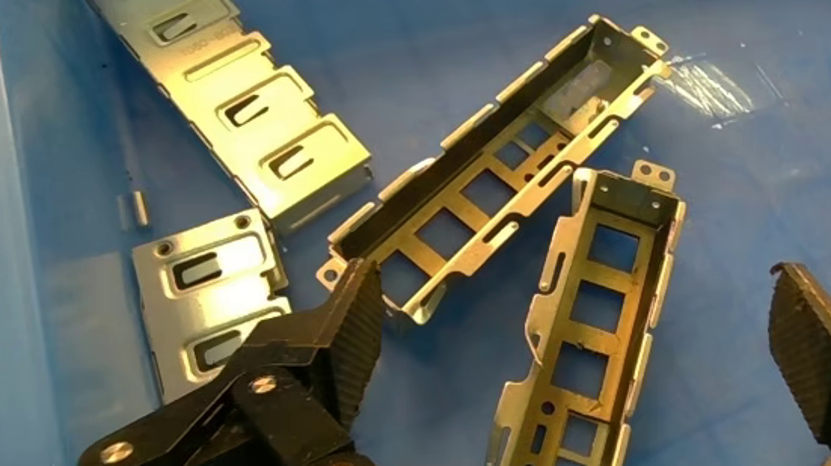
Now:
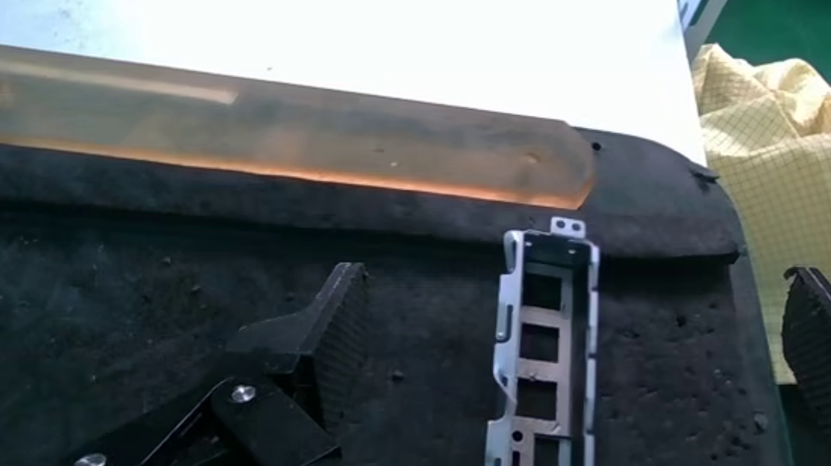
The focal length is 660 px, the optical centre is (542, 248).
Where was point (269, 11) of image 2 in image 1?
out of view
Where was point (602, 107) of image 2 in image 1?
out of view
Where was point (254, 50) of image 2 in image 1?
out of view
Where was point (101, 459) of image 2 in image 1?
on the gripper
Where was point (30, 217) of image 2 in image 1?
out of view
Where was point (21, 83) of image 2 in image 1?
out of view
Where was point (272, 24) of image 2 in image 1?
out of view
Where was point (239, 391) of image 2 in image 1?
on the gripper
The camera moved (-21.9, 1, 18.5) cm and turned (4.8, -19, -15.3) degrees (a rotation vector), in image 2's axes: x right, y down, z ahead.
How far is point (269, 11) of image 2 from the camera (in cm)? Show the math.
In image 1: out of view, so can't triangulate
Estimated depth ≈ 31.5 cm
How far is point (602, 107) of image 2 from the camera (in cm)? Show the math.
In image 1: out of view, so can't triangulate
Estimated depth ≈ 33.9 cm
